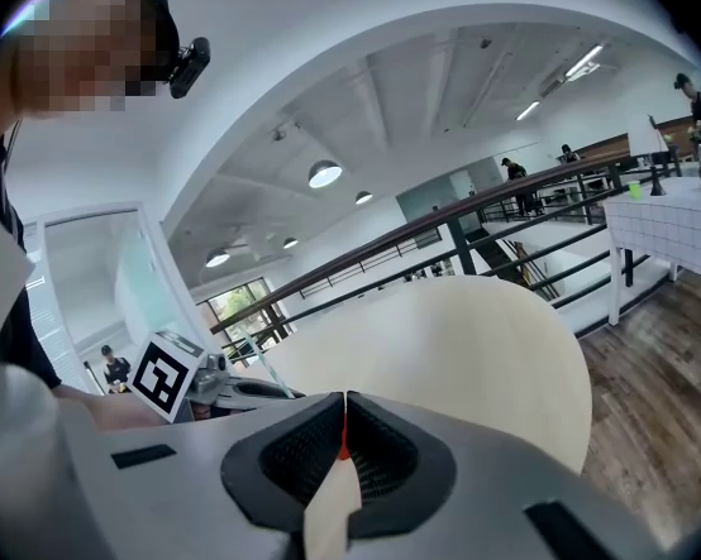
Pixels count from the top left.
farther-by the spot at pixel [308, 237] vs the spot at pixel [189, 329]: 5.56 m
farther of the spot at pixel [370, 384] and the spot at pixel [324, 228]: The spot at pixel [324, 228]
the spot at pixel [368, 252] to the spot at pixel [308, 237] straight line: 6.21 m
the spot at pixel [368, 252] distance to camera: 1.03 m
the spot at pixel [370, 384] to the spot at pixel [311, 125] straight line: 4.37 m
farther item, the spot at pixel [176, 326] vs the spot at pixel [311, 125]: The spot at pixel [311, 125]
